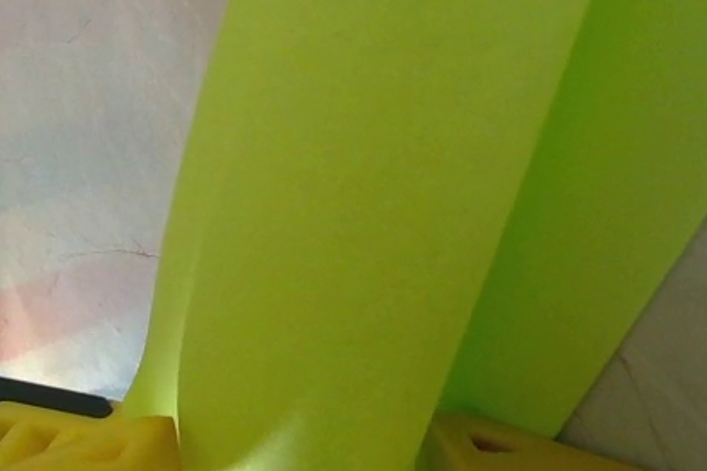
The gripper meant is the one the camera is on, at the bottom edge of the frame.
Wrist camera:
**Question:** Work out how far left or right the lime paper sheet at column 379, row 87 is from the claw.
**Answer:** right by 0.3 inches

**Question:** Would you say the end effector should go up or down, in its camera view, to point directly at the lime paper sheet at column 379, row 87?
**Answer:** up

